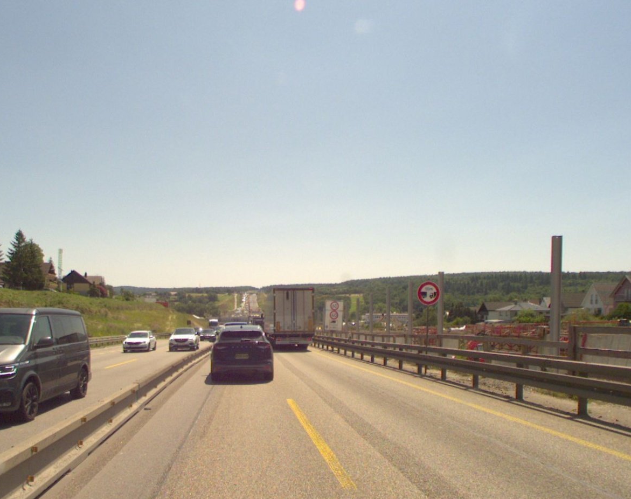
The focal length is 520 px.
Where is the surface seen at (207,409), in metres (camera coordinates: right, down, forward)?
(-2.02, 2.92, 9.20)

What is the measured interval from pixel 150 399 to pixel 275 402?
2626 millimetres

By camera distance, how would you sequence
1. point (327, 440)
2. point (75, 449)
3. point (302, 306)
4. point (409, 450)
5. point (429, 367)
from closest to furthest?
point (75, 449), point (409, 450), point (327, 440), point (429, 367), point (302, 306)

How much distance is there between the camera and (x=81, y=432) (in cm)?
569

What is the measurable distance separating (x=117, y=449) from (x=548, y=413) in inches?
282

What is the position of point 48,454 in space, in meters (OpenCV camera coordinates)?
(-2.60, 1.94, 4.54)

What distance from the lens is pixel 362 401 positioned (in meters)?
10.5

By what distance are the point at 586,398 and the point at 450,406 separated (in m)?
2.15

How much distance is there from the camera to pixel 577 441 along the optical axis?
706 cm

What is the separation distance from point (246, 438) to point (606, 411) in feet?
20.2

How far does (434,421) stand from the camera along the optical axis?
27.5 feet

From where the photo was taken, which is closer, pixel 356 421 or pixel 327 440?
pixel 327 440

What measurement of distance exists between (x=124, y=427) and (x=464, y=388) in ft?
27.7

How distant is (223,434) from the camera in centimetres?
699

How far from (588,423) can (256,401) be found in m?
5.64

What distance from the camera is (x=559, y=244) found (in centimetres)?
1852

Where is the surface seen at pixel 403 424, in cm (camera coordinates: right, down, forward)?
(132, 268, 807)

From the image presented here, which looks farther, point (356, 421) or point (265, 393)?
point (265, 393)

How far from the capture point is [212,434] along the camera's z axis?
7.03 metres

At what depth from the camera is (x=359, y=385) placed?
43.8ft

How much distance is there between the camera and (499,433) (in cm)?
751

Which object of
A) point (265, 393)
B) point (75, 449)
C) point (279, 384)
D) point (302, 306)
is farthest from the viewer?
point (302, 306)

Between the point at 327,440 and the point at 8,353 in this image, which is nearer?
the point at 327,440
